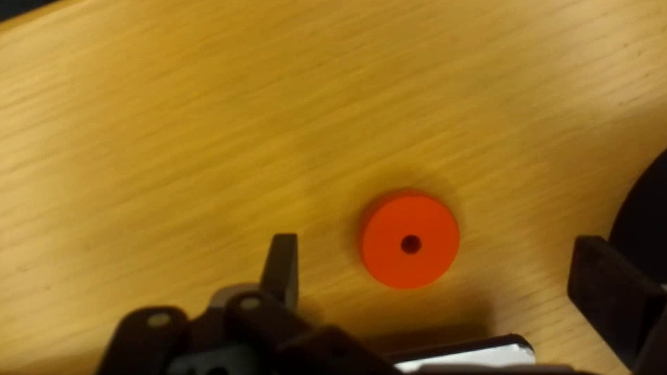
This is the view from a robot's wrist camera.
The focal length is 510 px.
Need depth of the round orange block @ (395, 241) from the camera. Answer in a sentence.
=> From the look of it, the round orange block @ (395, 241) is 17.9 cm from the camera.
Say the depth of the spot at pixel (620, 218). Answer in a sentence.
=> The estimated depth of the spot at pixel (620, 218) from the camera is 19.4 cm.
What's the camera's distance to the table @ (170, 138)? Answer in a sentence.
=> In this image, the depth of the table @ (170, 138) is roughly 17.4 cm.
